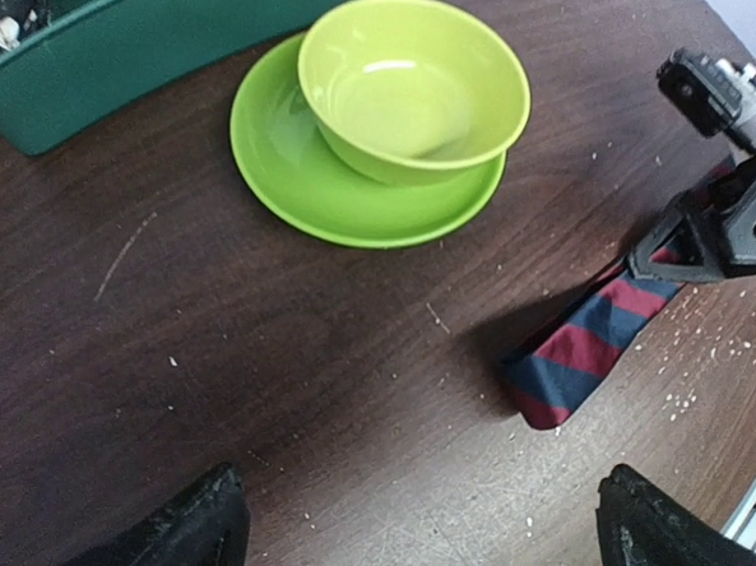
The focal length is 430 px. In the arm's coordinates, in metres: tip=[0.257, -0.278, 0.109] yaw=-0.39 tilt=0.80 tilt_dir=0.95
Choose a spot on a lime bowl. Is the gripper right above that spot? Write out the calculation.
Lime bowl: at (414, 88)
Spot straight below the gripper: (373, 459)
Error right in the picture ~ 0.012 m
Error up in the picture ~ 0.196 m
Picture right, in the arm's axes = (cos(yaw), sin(yaw)) = (cos(-0.39), sin(-0.39)) = (0.925, -0.380)
Picture up, in the arm's axes = (-sin(yaw), cos(yaw)) = (0.380, 0.925)
Move = error right * picture right + error up * picture up = 0.012 * (0.925, -0.380) + 0.196 * (0.380, 0.925) = (0.086, 0.177) m
Target = tip + move = (0.257, -0.278) + (0.086, 0.177) = (0.343, -0.101) m
Length of the move = sqrt(0.086**2 + 0.177**2) = 0.197 m
Lined up (within 0.02 m)? 0.197 >= 0.02, so no
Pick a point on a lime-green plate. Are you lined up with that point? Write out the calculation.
Lime-green plate: at (287, 165)
Spot straight below the gripper: (373, 459)
Error right in the picture ~ -0.052 m
Error up in the picture ~ 0.140 m
Picture right, in the arm's axes = (cos(yaw), sin(yaw)) = (cos(-0.39), sin(-0.39)) = (0.925, -0.380)
Picture up, in the arm's axes = (-sin(yaw), cos(yaw)) = (0.380, 0.925)
Move = error right * picture right + error up * picture up = -0.052 * (0.925, -0.380) + 0.140 * (0.380, 0.925) = (0.005, 0.149) m
Target = tip + move = (0.257, -0.278) + (0.005, 0.149) = (0.262, -0.129) m
Length of the move = sqrt(0.005**2 + 0.149**2) = 0.149 m
Lined up (within 0.02 m)? 0.149 >= 0.02, so no
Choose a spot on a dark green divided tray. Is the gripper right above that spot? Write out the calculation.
Dark green divided tray: at (140, 18)
Spot straight below the gripper: (373, 459)
Error right in the picture ~ -0.136 m
Error up in the picture ~ 0.186 m
Picture right, in the arm's axes = (cos(yaw), sin(yaw)) = (cos(-0.39), sin(-0.39)) = (0.925, -0.380)
Picture up, in the arm's axes = (-sin(yaw), cos(yaw)) = (0.380, 0.925)
Move = error right * picture right + error up * picture up = -0.136 * (0.925, -0.380) + 0.186 * (0.380, 0.925) = (-0.055, 0.224) m
Target = tip + move = (0.257, -0.278) + (-0.055, 0.224) = (0.202, -0.054) m
Length of the move = sqrt((-0.055)**2 + 0.224**2) = 0.231 m
Lined up (within 0.02 m)? 0.231 >= 0.02, so no
